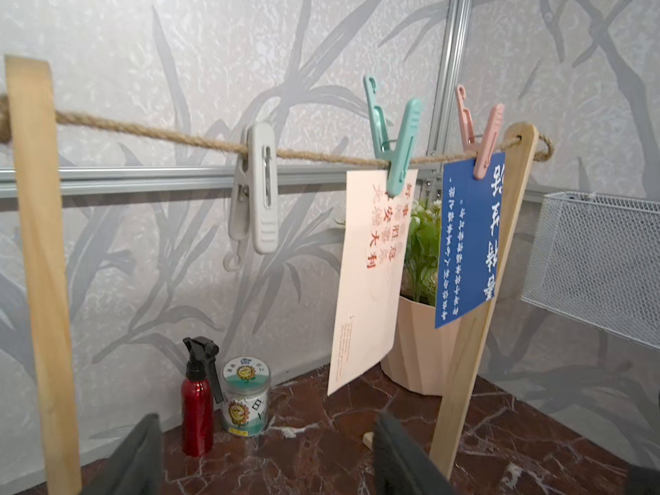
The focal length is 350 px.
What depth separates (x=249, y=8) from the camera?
1.624 ft

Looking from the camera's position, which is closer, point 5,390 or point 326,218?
point 5,390

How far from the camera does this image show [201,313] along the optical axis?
577mm

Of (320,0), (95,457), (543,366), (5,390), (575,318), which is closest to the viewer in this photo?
(5,390)

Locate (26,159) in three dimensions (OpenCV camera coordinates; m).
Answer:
(-0.095, -0.026, 0.092)

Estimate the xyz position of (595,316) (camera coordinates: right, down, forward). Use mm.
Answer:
(460, 113, 719)

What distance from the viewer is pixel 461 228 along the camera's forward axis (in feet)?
1.109

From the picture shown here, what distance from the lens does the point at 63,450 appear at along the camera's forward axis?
128 millimetres

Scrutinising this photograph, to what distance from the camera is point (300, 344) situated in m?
0.762

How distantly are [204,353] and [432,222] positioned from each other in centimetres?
46.8

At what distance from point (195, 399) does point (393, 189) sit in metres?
0.409

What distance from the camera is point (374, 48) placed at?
68.9 centimetres

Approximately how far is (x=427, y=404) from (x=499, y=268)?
38.0 centimetres

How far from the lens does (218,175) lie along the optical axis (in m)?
0.492

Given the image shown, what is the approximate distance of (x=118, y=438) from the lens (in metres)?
0.518

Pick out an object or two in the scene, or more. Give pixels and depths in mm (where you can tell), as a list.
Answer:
- twine string [149,133]
- dark blue postcard [467,241]: 349 mm
- white clothespin [257,188]: 156 mm
- pink clothespin [479,139]
- wooden stand [43,273]: 104 mm
- teal clothespin [403,142]: 233 mm

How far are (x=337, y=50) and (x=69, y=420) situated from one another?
2.150 ft

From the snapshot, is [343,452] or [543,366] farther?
[543,366]
